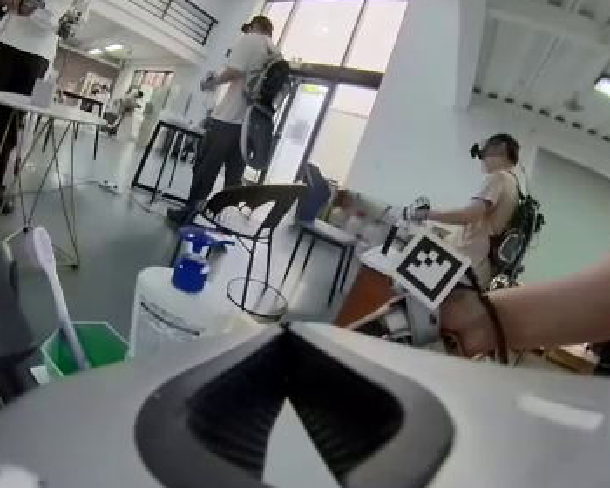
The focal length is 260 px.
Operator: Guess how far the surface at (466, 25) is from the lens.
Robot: Roughly 58.5 inches.
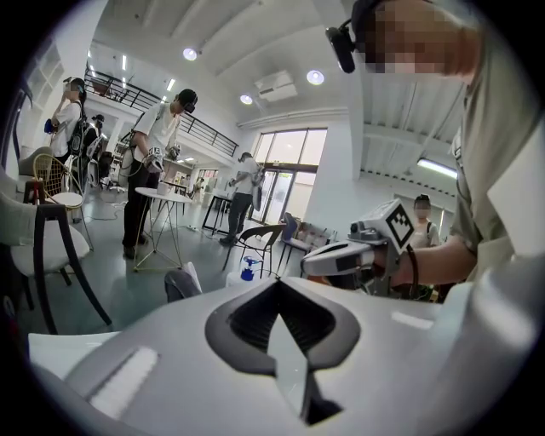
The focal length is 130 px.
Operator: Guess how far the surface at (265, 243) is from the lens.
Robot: Roughly 58.0 inches.
